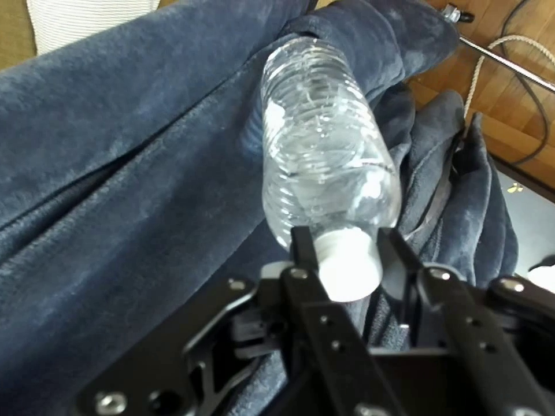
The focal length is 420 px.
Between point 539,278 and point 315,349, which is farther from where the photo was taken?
point 539,278

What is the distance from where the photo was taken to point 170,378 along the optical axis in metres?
0.086

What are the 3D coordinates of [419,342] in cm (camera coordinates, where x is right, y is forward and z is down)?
(4.2, 12.7, 4.0)

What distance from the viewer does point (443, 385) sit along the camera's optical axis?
0.088m

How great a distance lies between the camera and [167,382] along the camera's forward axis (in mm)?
85

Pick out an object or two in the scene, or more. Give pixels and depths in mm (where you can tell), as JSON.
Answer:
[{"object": "bottle", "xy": [329, 139]}, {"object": "white cap", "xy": [350, 271], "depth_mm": 157}, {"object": "rod", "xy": [546, 85], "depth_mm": 1159}]

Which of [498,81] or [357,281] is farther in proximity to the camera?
[498,81]

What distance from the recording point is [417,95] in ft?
4.376

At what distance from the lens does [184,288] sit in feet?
0.699

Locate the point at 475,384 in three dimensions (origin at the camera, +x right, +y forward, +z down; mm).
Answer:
(36, 78, 32)

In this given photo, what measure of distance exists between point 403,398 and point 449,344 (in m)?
0.019

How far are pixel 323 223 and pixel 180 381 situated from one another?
0.320 feet

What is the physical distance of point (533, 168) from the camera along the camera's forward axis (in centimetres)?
130.4

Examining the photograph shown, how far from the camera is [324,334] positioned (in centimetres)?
9.3

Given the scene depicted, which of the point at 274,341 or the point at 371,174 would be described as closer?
the point at 274,341

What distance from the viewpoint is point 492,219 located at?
0.548 metres

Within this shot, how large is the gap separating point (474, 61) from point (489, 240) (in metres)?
0.898

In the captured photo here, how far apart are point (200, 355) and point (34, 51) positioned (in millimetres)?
1093
